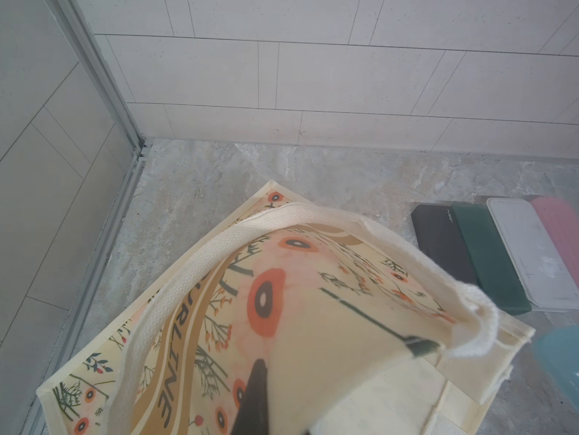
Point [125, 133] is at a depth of 53.9 cm.
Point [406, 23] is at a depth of 43.0 cm.
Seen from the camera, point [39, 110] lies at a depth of 34.2 cm.
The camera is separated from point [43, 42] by 34.6 cm.
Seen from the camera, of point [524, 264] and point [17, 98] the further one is point [524, 264].
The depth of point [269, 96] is 51.1 cm.
